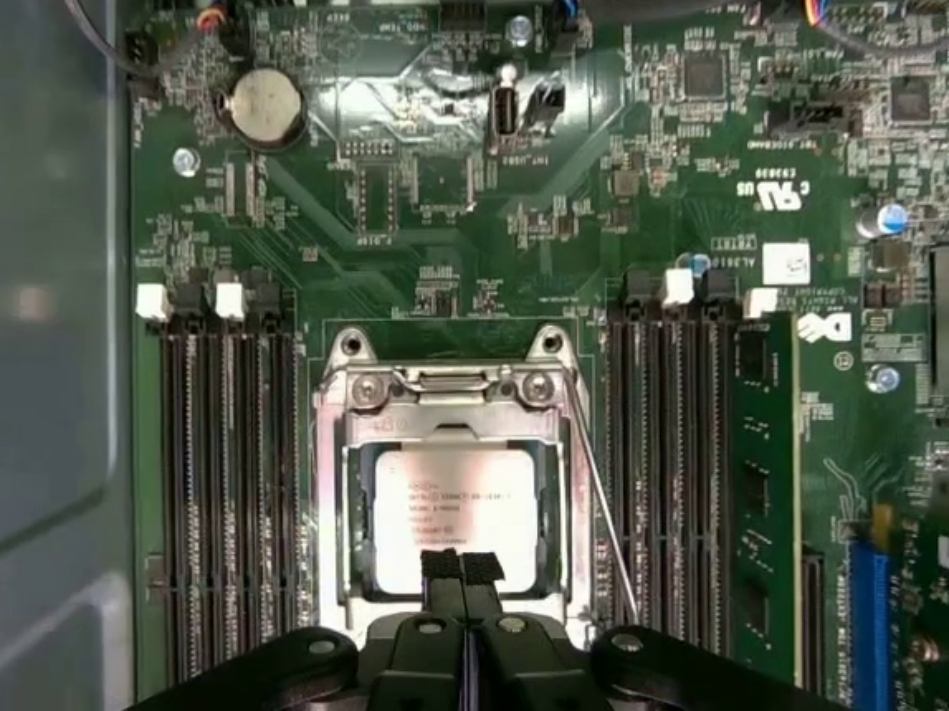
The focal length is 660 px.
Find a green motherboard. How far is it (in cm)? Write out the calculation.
Location: (672, 194)
Opposite edges: (133, 357), (938, 357)
Apparent size = 938 − 133 = 805 px
Actual size ≈ 22.5 cm
Distance from the camera = focal length × actual size ÷ apparent size = 660 × 22.5 ÷ 805 = 18.4 cm
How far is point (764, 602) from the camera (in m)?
0.161
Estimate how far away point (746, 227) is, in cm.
18.2
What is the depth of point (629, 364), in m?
0.180
